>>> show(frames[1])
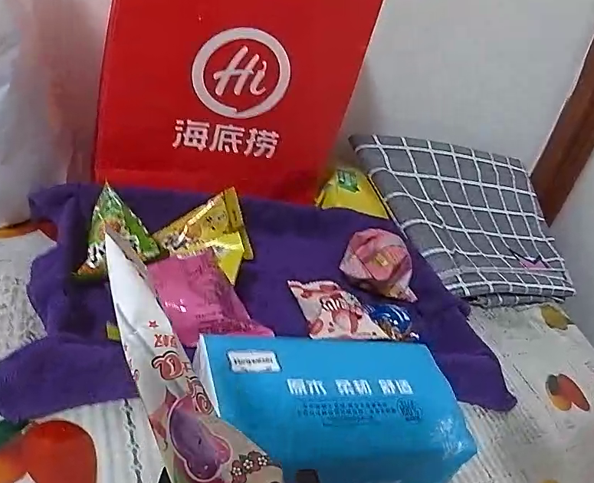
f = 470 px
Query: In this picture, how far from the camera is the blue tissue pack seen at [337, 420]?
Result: The depth is 22.1 cm.
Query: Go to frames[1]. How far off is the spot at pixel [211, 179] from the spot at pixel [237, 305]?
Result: Roughly 18.2 cm.
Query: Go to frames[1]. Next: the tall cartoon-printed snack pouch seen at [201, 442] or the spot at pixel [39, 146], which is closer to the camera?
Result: That's the tall cartoon-printed snack pouch seen at [201, 442].
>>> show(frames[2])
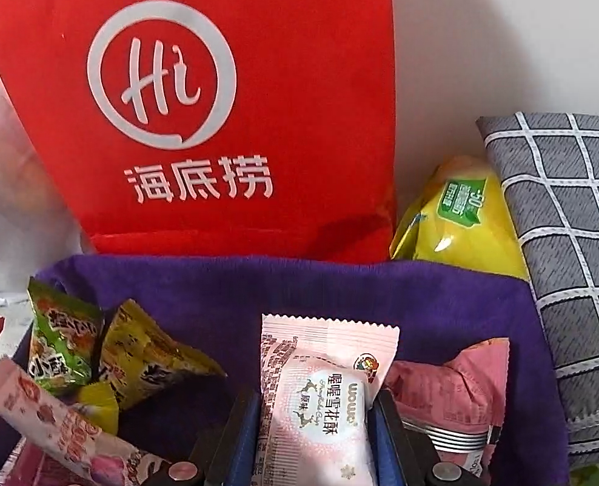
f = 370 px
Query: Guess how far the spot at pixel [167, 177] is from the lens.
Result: Approximately 20.9 cm.
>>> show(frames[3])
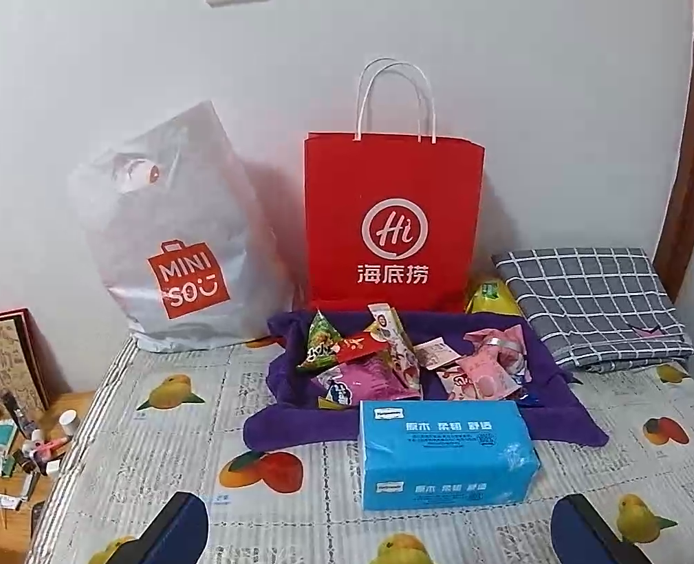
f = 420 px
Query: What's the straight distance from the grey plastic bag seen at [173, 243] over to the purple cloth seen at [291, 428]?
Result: That's roughly 26.8 cm.
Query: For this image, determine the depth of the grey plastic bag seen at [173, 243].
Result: Roughly 49.0 cm from the viewpoint.
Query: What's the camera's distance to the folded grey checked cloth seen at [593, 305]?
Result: Approximately 60.4 cm.
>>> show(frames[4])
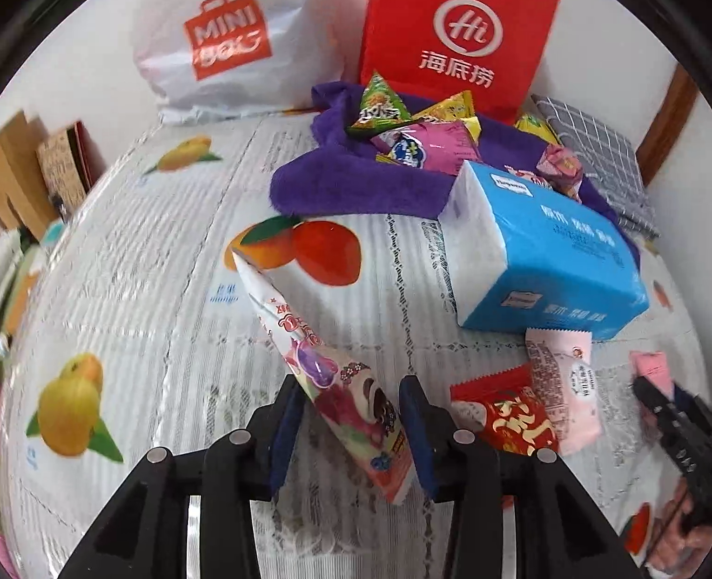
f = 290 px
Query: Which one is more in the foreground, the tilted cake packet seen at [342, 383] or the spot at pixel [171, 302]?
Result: The tilted cake packet seen at [342, 383] is nearer.
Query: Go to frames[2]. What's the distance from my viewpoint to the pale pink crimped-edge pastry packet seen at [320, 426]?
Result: Roughly 9.5 cm.
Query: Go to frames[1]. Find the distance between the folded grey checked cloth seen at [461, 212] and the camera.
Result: It's about 58.4 cm away.
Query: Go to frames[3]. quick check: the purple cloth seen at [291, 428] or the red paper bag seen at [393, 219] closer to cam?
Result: The purple cloth, by the look of it.
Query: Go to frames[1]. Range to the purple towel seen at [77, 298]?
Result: Around 28.4 cm.
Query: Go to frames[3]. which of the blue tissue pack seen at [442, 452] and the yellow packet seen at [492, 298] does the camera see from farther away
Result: The yellow packet is farther.
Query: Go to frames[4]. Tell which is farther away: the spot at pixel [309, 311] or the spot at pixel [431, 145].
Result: It's the spot at pixel [431, 145].
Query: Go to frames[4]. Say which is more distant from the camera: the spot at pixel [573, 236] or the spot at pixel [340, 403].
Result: The spot at pixel [573, 236] lies farther out.
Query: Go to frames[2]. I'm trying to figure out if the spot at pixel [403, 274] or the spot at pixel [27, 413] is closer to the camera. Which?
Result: The spot at pixel [27, 413] is closest.
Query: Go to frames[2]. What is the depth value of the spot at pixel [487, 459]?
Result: Approximately 13.2 cm.
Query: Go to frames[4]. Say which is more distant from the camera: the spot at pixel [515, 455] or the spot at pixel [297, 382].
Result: The spot at pixel [297, 382] is more distant.
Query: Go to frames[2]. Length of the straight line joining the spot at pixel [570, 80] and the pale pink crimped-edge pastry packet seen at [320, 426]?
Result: approx 30.7 cm
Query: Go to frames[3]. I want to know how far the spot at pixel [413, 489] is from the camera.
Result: The depth is 31.9 cm.
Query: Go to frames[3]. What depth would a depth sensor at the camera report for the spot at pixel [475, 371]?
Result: 45.6 cm or so.
